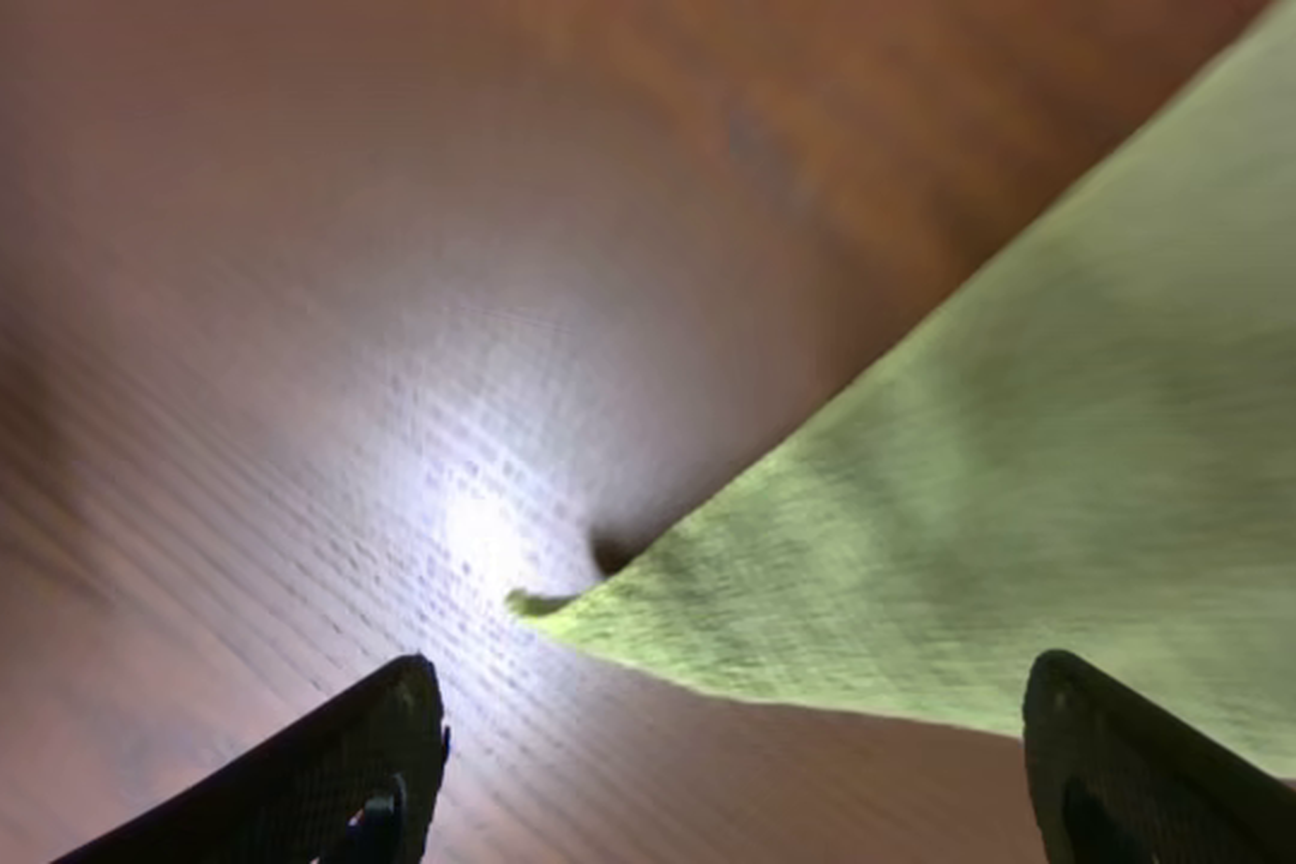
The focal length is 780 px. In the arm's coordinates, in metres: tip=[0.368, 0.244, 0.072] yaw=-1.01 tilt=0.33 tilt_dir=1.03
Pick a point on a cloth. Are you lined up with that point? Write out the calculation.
Cloth: pixel (1148, 471)
Where the gripper would land: (778, 538)
Error right in the picture ≈ 0.076 m
Error up in the picture ≈ 0.017 m
Picture right, in the arm's axes = (cos(yaw), sin(yaw)) = (cos(-1.01), sin(-1.01)) = (0.532, -0.847)
Picture up, in the arm's axes = (-sin(yaw), cos(yaw)) = (0.847, 0.532)
Move = error right × picture right + error up × picture up = 0.076 × (0.532, -0.847) + 0.017 × (0.847, 0.532) = (0.055, -0.055) m
Target = tip + move = (0.368, 0.244) + (0.055, -0.055) = (0.423, 0.189) m
Length of the move = √(0.055² + (-0.055)²) = 0.078 m
Lined up (within 0.02 m)? 0.078 ≥ 0.02, so no
